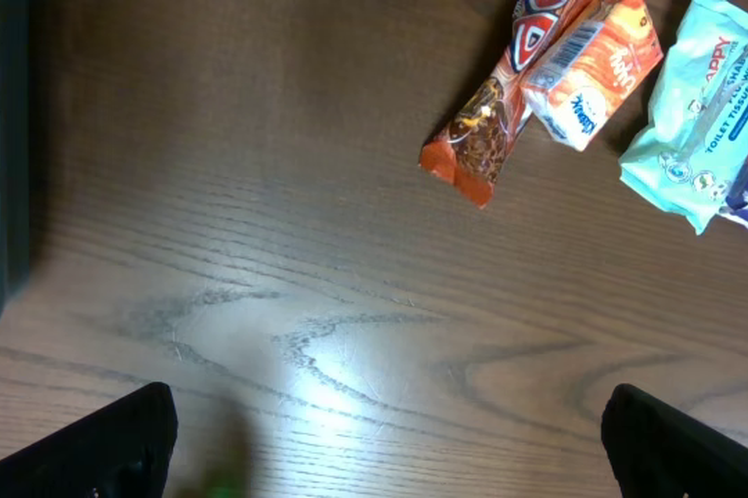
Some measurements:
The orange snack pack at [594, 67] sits 222 mm from the gripper's fingertips.
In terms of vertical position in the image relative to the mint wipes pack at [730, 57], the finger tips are further down.
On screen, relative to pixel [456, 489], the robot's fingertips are higher.
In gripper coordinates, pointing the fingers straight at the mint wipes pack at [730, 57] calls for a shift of 192 mm to the right and 59 mm up.
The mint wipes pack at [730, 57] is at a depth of 248 mm.
